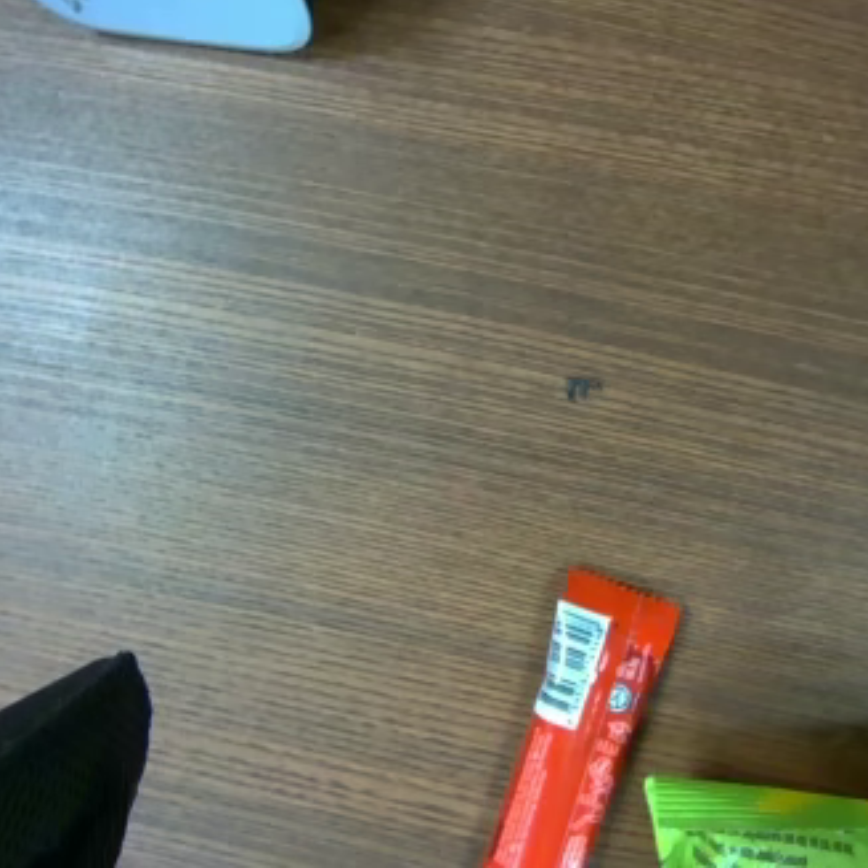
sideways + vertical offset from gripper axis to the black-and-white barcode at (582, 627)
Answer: 0.2 in right; 3.7 in down
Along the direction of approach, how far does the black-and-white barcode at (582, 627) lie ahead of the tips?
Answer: approx. 4.9 in
